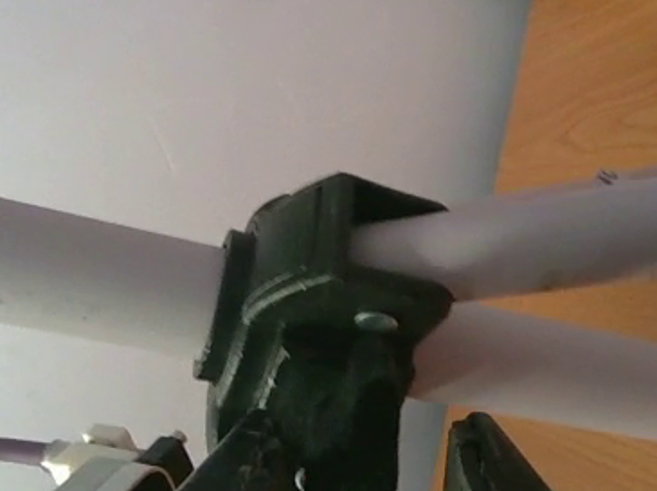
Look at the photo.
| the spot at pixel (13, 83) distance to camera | 62.0 cm |
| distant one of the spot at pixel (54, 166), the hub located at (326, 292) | the spot at pixel (54, 166) |
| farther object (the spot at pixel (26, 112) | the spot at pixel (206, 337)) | the spot at pixel (26, 112) |
